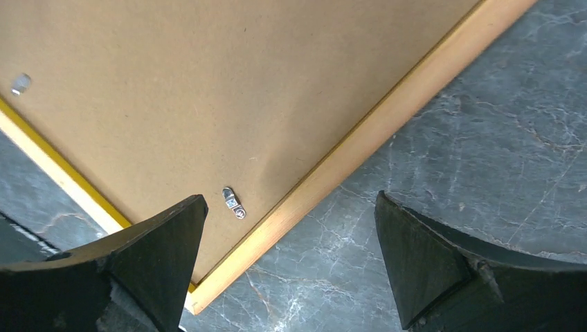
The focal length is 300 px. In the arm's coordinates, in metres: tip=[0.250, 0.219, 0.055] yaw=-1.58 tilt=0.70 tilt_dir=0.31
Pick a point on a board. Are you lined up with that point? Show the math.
Board: at (192, 97)
Spot straight below the gripper: (302, 184)
Error right in the image ≈ -0.072 m
Error up in the image ≈ 0.051 m
Image right, in the arm's axes = (cos(yaw), sin(yaw)) = (cos(-1.58), sin(-1.58)) = (-0.009, -1.000)
Image up, in the arm's axes = (-sin(yaw), cos(yaw)) = (1.000, -0.009)
Move = error right · image right + error up · image up = -0.072 · (-0.009, -1.000) + 0.051 · (1.000, -0.009) = (0.052, 0.072) m
Target = tip + move = (0.250, 0.219) + (0.052, 0.072) = (0.302, 0.291) m
Distance to move = √(0.052² + 0.072²) = 0.089 m
Lined up (within 0.02 m)? 0.089 ≥ 0.02, so no
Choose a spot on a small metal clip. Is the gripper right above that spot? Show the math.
Small metal clip: at (233, 204)
Spot straight below the gripper: (302, 184)
Error right in the image ≈ -0.049 m
Error up in the image ≈ -0.019 m
Image right, in the arm's axes = (cos(yaw), sin(yaw)) = (cos(-1.58), sin(-1.58)) = (-0.009, -1.000)
Image up, in the arm's axes = (-sin(yaw), cos(yaw)) = (1.000, -0.009)
Move = error right · image right + error up · image up = -0.049 · (-0.009, -1.000) + (-0.019) · (1.000, -0.009) = (-0.019, 0.049) m
Target = tip + move = (0.250, 0.219) + (-0.019, 0.049) = (0.231, 0.268) m
Distance to move = √((-0.019)² + 0.049²) = 0.053 m
Lined up (within 0.02 m)? 0.053 ≥ 0.02, so no
